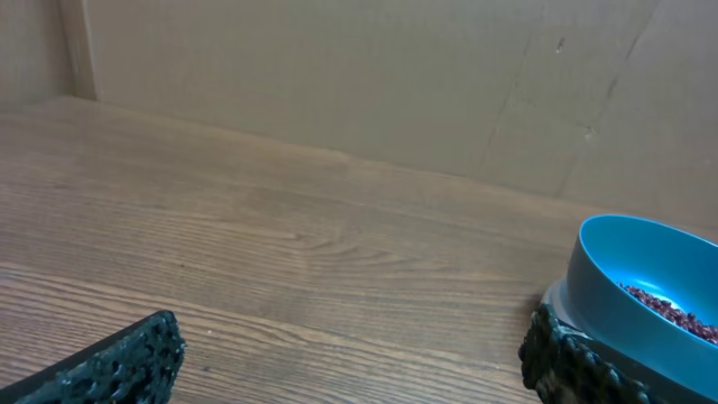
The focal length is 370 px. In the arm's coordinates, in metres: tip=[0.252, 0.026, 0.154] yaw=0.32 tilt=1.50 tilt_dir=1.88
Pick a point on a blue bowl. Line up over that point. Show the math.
Blue bowl: pixel (632, 250)
Where the gripper would land: below the picture
Offset right in the picture ≈ 0.290 m
Offset up in the picture ≈ 0.220 m
Picture right, in the arm's axes = (cos(yaw), sin(yaw)) = (cos(0.32), sin(0.32)) = (0.949, 0.315)
Picture up, in the arm's axes = (-sin(yaw), cos(yaw)) = (-0.315, 0.949)
Move = offset right · picture right + offset up · picture up = 0.290 · (0.949, 0.315) + 0.220 · (-0.315, 0.949) = (0.206, 0.300) m
New position = tip + move = (0.252, 0.026) + (0.206, 0.300) = (0.458, 0.326) m
Distance to move = √(0.206² + 0.300²) = 0.364 m
Lined up before the move (within 0.02 m)? 0.364 ≥ 0.02, so no
